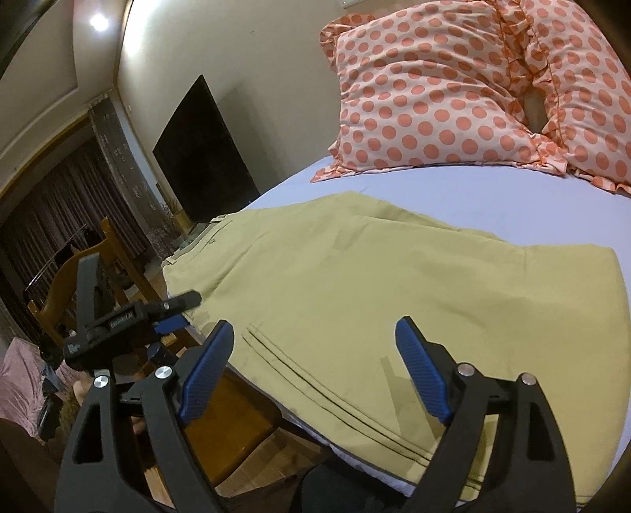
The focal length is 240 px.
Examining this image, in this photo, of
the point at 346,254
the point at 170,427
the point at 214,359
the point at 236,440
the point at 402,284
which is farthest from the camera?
the point at 236,440

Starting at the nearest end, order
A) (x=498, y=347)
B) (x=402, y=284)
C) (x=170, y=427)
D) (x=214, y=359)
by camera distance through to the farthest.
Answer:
(x=170, y=427) → (x=214, y=359) → (x=498, y=347) → (x=402, y=284)

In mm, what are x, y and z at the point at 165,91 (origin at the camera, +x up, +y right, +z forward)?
(1173, -1062, 1177)

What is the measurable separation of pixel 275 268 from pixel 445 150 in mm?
343

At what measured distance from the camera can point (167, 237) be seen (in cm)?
289.9

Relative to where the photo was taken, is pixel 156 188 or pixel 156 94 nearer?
pixel 156 94

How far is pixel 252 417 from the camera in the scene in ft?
1.52

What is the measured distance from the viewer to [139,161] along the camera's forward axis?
8.171ft

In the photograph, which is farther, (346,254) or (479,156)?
(479,156)

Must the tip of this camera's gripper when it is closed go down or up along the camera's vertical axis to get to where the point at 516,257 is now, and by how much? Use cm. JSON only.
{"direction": "up", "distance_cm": 3.6}

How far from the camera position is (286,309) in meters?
0.23

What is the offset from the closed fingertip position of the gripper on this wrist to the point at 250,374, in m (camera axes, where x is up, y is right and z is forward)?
(-0.060, -0.054, 0.050)

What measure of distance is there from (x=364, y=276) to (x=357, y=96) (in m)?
0.43

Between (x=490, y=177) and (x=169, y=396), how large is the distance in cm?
42.2

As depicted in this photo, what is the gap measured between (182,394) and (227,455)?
1.732 ft

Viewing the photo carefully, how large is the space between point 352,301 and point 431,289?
0.07 m

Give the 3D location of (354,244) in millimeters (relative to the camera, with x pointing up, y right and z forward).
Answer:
(15, 46, 276)

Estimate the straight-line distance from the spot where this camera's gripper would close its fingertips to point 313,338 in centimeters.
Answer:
7.1

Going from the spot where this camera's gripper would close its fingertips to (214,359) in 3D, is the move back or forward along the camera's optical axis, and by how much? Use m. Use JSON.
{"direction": "back", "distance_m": 0.038}

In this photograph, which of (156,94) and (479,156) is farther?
(156,94)

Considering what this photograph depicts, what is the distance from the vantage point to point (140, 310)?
0.17 meters

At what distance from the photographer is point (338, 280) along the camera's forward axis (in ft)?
0.78

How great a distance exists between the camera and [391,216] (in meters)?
0.27

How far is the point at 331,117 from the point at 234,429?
89.9 centimetres

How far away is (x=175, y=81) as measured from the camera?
1.04m

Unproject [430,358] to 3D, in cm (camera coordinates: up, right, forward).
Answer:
(-3.9, 4.4, 8.1)

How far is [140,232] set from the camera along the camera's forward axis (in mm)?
2912
